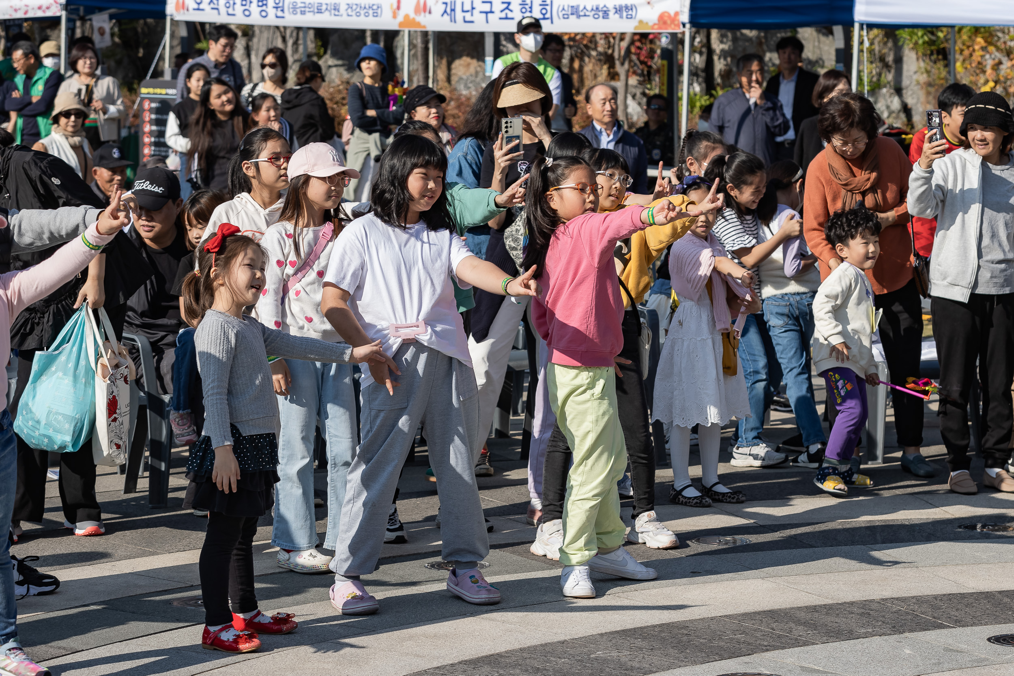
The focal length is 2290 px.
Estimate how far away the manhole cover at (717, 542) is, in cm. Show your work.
Edges: (693, 539), (749, 542)
Real size: about 27.8 cm
Size in pixels = sqrt((749 - 693)^2 + (542 - 539)^2) = 56 px
Distance from the camera = focal length * real size / size in pixels = 2290 * 27.8 / 56 = 1136.8 cm
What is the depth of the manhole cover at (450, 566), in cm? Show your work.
Edges: (424, 565), (489, 565)
Real size: about 29.5 cm
Size in pixels = 489 - 424 = 65 px
Distance from the camera = focal length * real size / size in pixels = 2290 * 29.5 / 65 = 1039.3 cm
